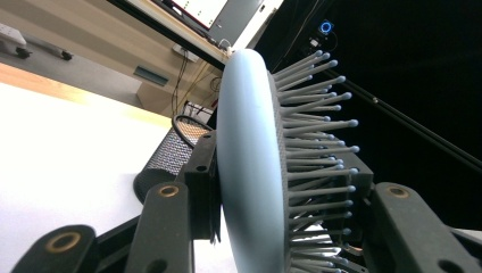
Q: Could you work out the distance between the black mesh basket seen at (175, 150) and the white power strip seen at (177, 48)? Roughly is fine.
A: roughly 1354 millimeters
